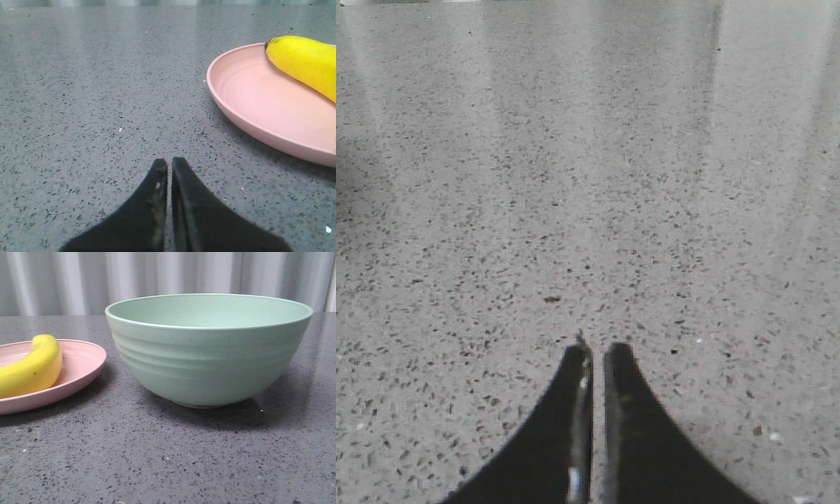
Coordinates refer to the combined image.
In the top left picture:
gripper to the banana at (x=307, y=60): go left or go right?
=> right
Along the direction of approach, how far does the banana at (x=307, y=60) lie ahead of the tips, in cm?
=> ~14.7 centimetres
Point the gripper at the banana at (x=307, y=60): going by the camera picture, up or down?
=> up
